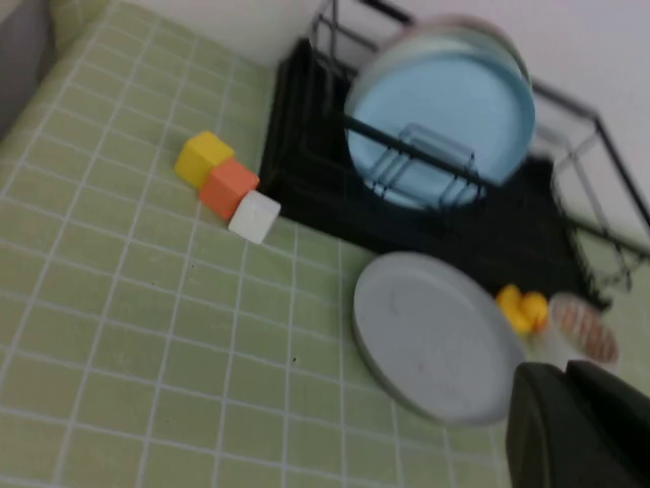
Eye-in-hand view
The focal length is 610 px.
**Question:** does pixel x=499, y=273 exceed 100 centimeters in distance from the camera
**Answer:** Nope

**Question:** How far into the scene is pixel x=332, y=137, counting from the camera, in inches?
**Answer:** 27.0

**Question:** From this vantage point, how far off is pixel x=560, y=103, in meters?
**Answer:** 0.790

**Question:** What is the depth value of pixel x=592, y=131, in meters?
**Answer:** 0.829

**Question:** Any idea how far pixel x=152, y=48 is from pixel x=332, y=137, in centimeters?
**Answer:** 21.9

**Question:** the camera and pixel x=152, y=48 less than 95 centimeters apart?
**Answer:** Yep

